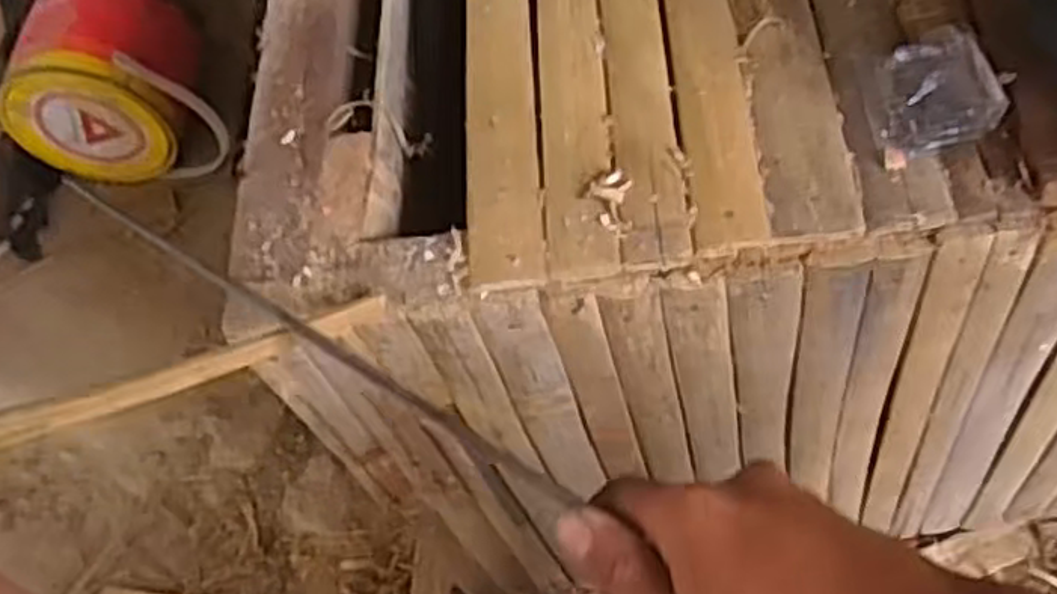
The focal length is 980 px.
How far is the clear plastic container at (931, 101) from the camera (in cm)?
43.6
